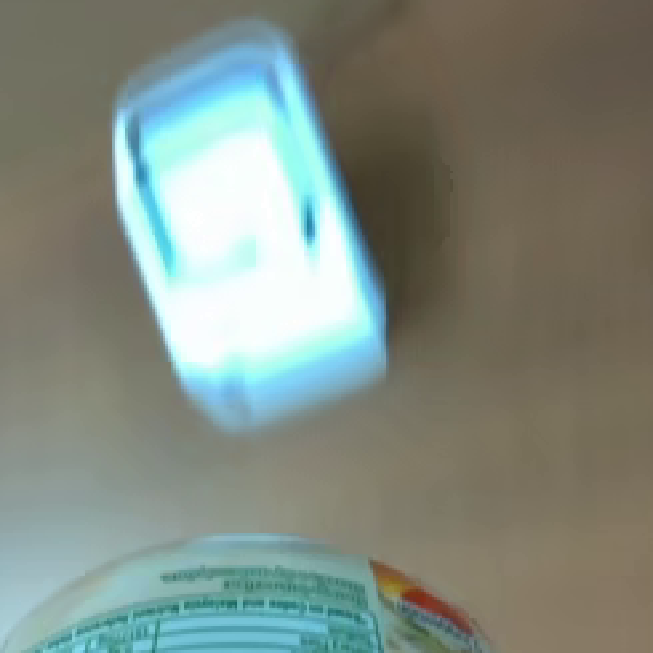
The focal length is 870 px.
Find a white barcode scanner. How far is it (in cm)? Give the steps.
Pixel: (235, 206)
Edges: (139, 265), (341, 190)
Size in pixels = sqrt((341 - 139)**2 + (265 - 190)**2) = 215 px
Real size ~ 9.4 cm
Distance = focal length * real size / size in pixels = 870 * 9.4 / 215 = 38.0 cm
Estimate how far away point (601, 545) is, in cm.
35.3
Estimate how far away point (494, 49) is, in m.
0.43
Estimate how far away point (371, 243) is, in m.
0.43
